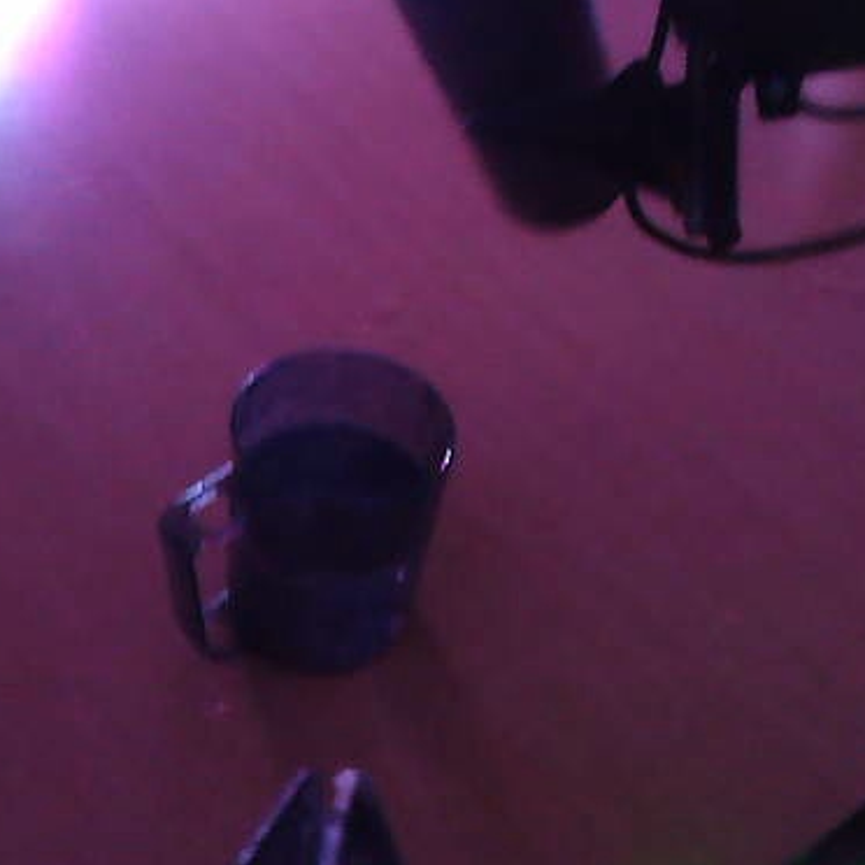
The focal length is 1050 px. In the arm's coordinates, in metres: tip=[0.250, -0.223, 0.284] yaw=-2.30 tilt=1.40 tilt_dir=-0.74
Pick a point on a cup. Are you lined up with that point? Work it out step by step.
Cup: pixel (329, 508)
Spot straight below the gripper: below the image
Offset right in the image ≈ -0.014 m
Offset up in the image ≈ 0.193 m
Image right, in the arm's axes = (cos(yaw), sin(yaw)) = (cos(-2.30), sin(-2.30)) = (-0.666, -0.746)
Image up, in the arm's axes = (-sin(yaw), cos(yaw)) = (0.746, -0.666)
Move = offset right × image right + offset up × image up = -0.014 × (-0.666, -0.746) + 0.193 × (0.746, -0.666) = (0.153, -0.118) m
Goal = tip + move = (0.250, -0.223) + (0.153, -0.118) = (0.403, -0.341) m
Length of the move = √(0.153² + (-0.118)²) = 0.193 m
Lined up (within 0.02 m)? 0.193 ≥ 0.02, so no
